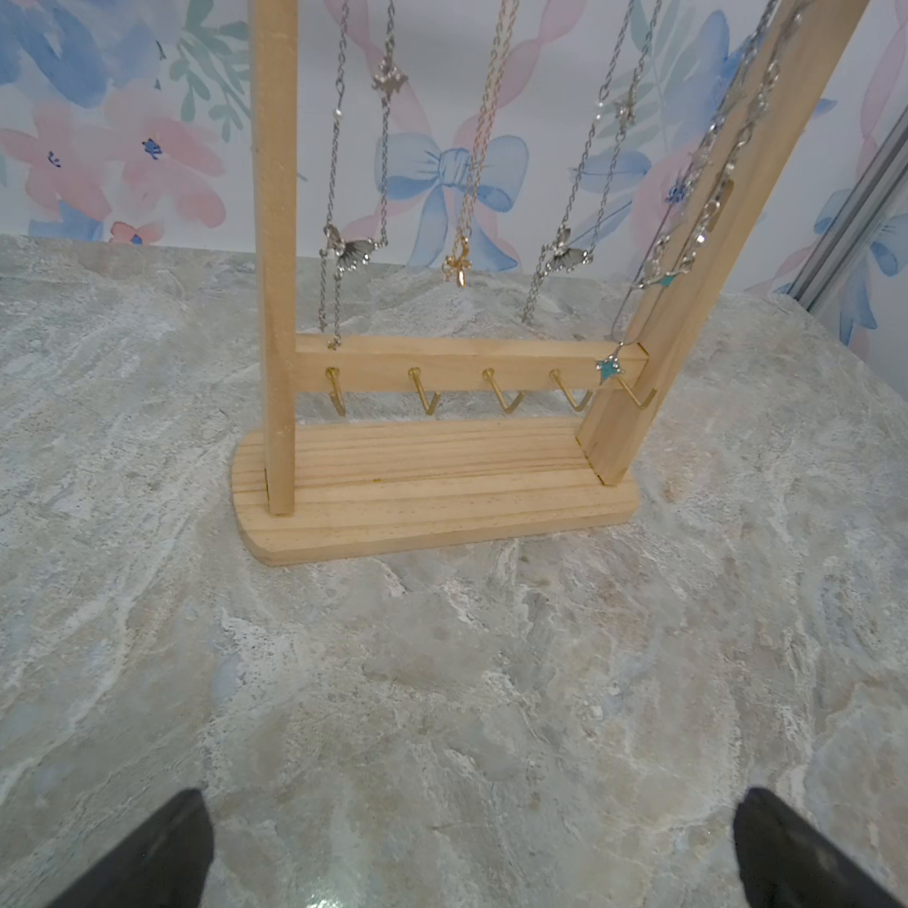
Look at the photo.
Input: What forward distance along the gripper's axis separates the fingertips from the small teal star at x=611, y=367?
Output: 0.244 metres
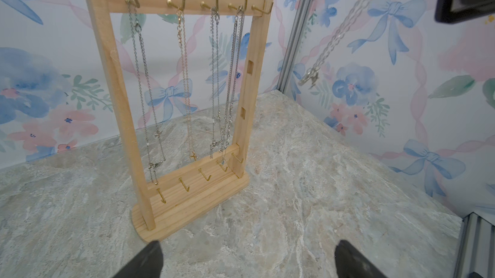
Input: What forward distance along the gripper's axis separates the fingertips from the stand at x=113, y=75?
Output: 0.151 metres
